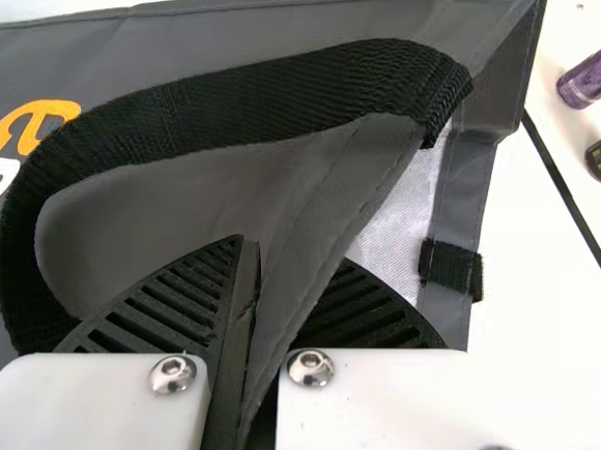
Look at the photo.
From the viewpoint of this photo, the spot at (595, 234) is 51.2 centimeters away.
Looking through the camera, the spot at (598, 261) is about 50.2 centimeters away.
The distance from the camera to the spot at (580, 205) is 51.9 centimeters.
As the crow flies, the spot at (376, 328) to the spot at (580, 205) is 55.1 centimeters.
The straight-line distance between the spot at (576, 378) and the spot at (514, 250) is 15.1 centimeters.
